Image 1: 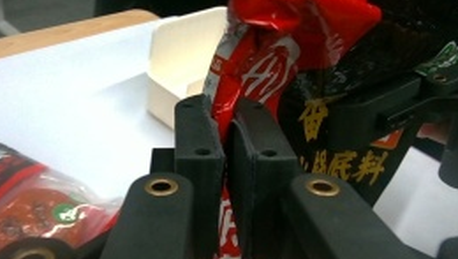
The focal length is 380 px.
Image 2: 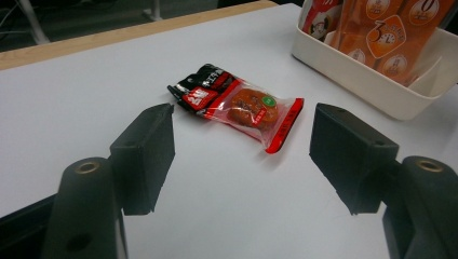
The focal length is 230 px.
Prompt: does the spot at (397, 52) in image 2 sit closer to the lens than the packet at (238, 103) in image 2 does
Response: No

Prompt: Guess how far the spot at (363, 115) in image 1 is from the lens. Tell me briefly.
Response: That's 15.2 cm.

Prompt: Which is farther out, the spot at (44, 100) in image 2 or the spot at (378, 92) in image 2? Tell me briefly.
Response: I think the spot at (378, 92) in image 2.

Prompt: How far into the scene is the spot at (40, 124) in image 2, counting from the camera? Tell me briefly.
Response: I'd estimate 23.8 cm.

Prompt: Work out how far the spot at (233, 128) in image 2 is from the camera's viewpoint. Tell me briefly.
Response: The depth is 27.8 cm.

